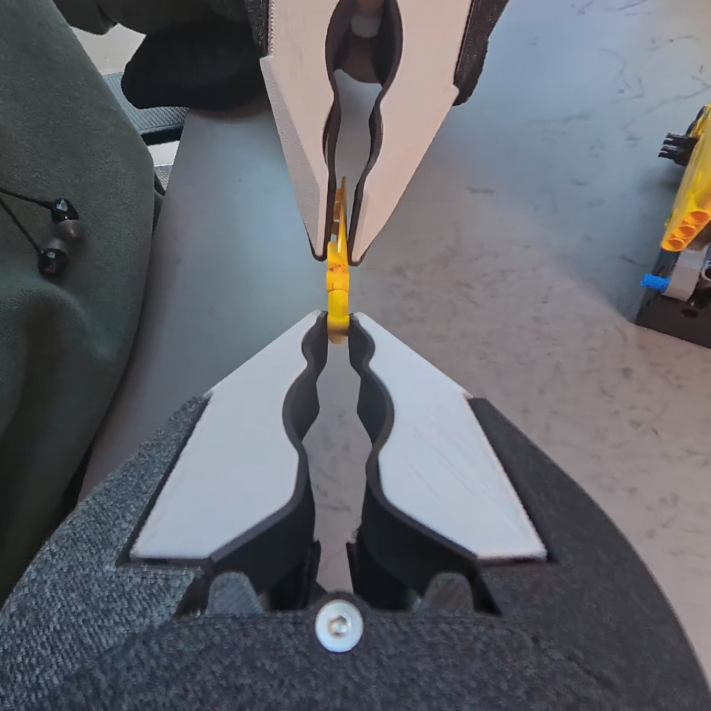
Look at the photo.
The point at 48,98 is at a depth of 19.8 centimetres.
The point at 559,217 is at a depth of 21.6 centimetres.
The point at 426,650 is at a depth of 5.0 centimetres.
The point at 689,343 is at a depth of 18.4 centimetres.
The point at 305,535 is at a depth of 7.7 centimetres.
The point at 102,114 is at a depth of 22.7 centimetres.
